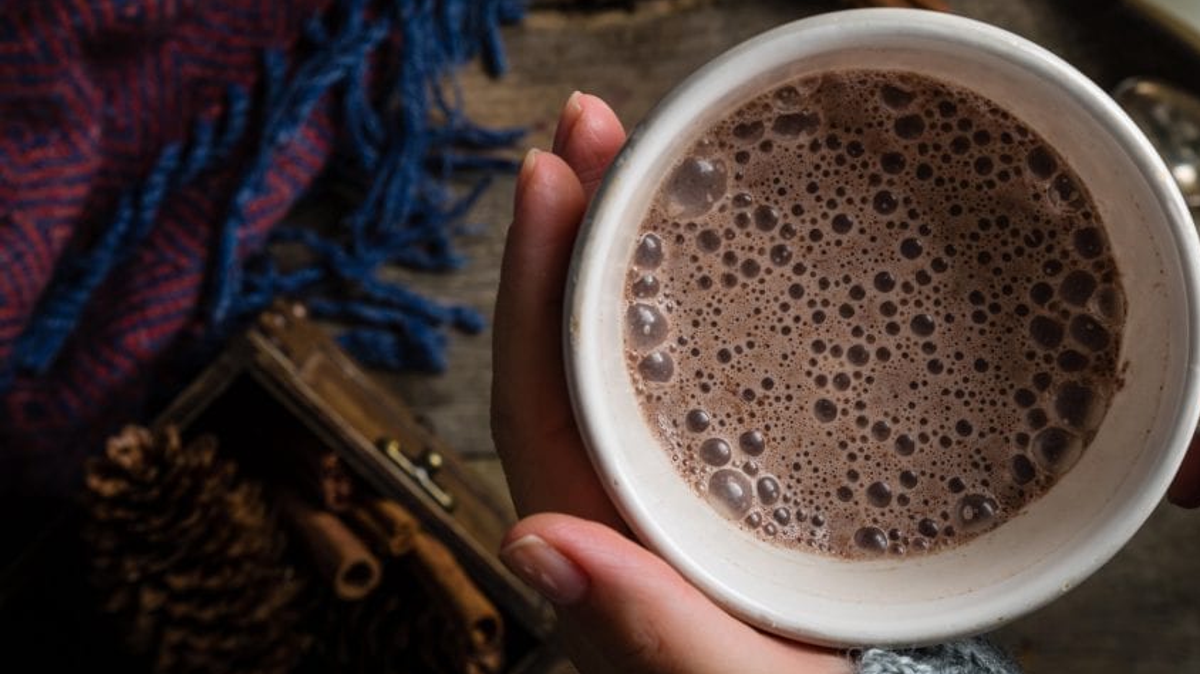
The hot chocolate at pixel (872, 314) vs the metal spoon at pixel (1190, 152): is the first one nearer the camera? yes
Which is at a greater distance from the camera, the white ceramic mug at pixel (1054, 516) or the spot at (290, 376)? spot at (290, 376)
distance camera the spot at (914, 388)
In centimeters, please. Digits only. 34.1
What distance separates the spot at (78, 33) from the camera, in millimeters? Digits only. 426
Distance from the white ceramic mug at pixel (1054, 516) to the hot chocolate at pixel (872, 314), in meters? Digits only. 0.046
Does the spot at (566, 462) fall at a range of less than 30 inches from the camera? yes
